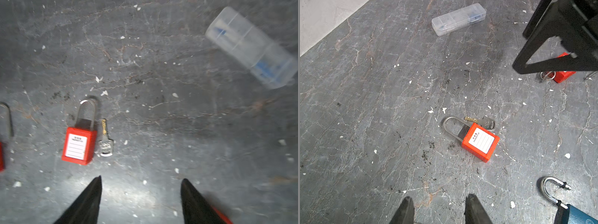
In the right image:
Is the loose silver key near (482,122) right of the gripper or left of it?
Right, that's it.
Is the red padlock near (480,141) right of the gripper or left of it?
Right, that's it.
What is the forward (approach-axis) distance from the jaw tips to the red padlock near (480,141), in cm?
Roughly 14.3 centimetres ahead of the tips.
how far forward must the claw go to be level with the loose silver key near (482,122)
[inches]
7.3 inches.
